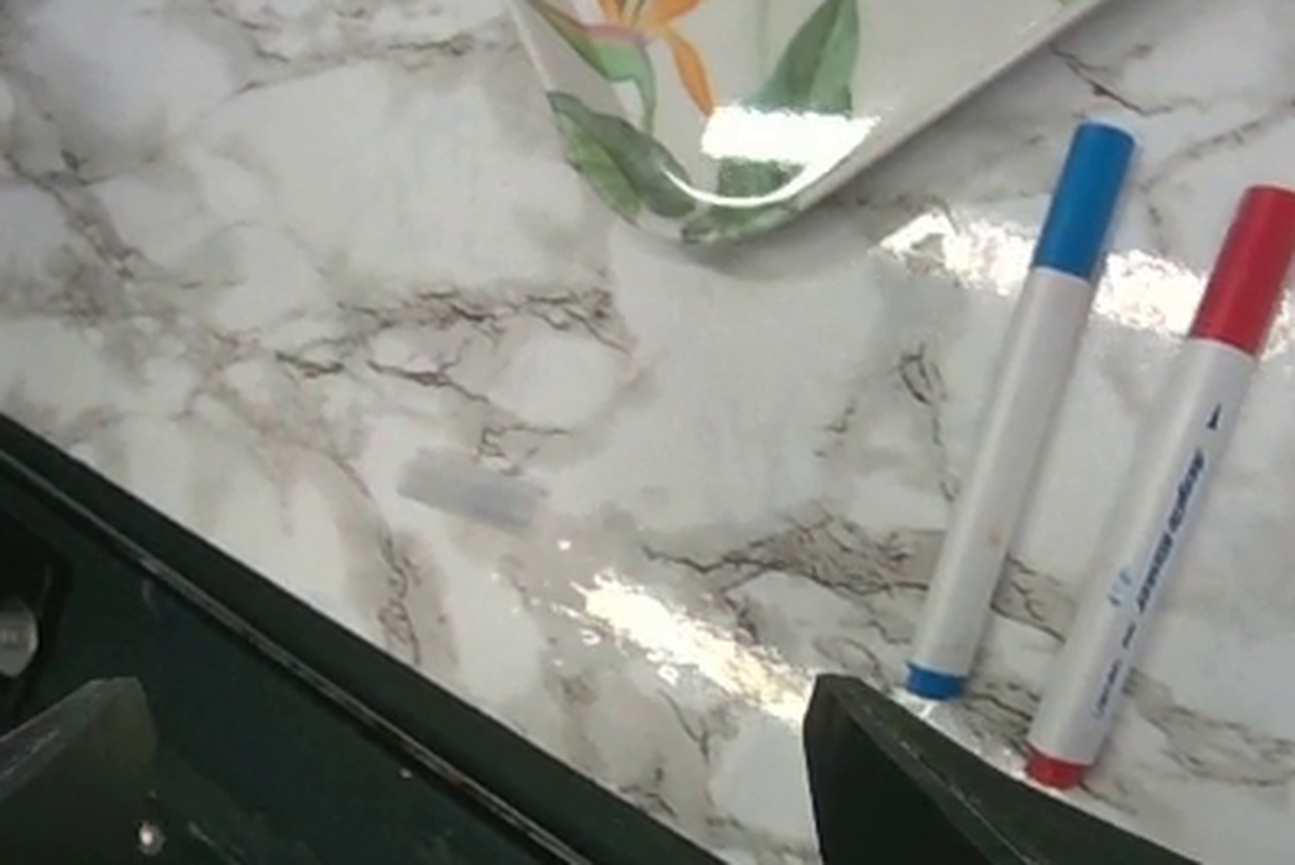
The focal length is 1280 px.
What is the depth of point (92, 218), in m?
0.468
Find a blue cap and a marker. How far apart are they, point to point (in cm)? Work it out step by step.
Blue cap: pixel (1095, 163), depth ~ 25.4 cm
Marker: pixel (1053, 306), depth ~ 25.8 cm
Difference across the image ~ 2.9 cm
Depth difference = 25.8 - 25.4 = 0.4 cm
Total distance = sqrt(difference across the image**2 + depth difference**2) = sqrt(2.9**2 + 0.4**2) = 2.9 cm
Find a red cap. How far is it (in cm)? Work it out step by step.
Location: (1254, 260)
Edges: (1225, 341), (1282, 189)
Span in the image = sqrt((1282 - 1225)**2 + (341 - 189)**2) = 162 px
Actual span ~ 2.9 cm
Depth = focal length * actual span / span in the image = 1280 * 2.9 / 162 = 22.9 cm
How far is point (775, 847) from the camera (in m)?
0.299
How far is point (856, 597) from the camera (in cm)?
28.9
